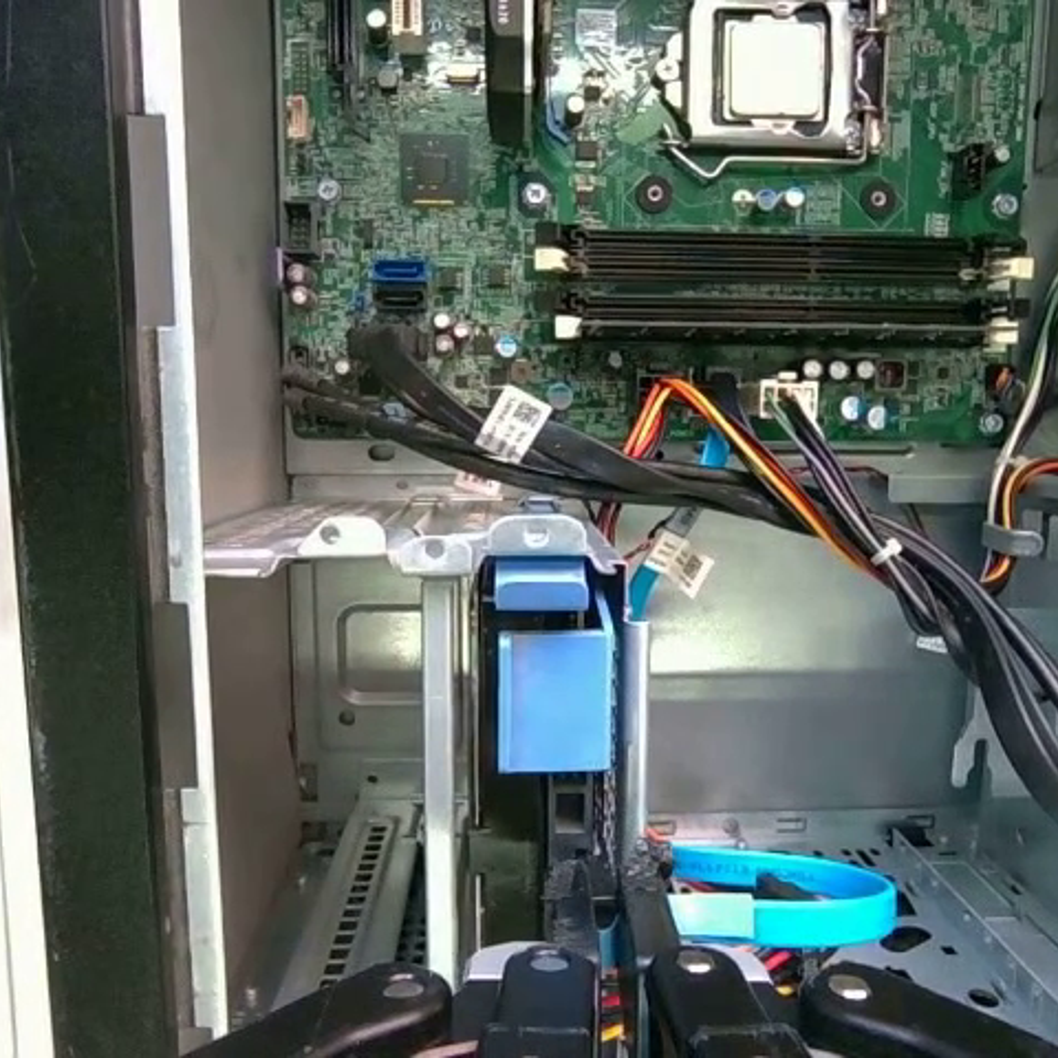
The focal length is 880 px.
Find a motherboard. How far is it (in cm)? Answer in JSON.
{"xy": [605, 197], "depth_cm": 28.2}
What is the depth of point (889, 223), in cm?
28.7
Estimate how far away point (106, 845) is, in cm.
14.0
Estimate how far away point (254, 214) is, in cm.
25.4
